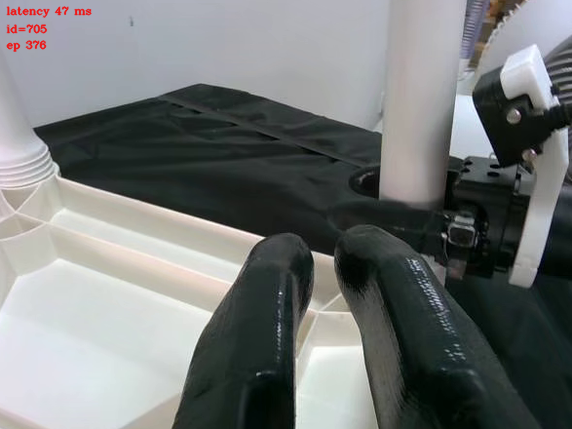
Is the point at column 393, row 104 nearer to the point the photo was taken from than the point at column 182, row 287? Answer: Yes
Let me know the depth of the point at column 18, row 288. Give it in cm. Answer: 27.8 cm
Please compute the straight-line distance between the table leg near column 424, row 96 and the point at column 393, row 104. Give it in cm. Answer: 1.7 cm
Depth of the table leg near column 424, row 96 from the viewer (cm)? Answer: 19.7 cm
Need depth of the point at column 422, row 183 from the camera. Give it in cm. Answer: 21.4 cm
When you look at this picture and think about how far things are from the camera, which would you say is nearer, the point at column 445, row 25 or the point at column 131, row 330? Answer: The point at column 445, row 25
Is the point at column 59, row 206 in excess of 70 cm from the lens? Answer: No
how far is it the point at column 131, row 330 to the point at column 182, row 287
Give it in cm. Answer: 4.4 cm
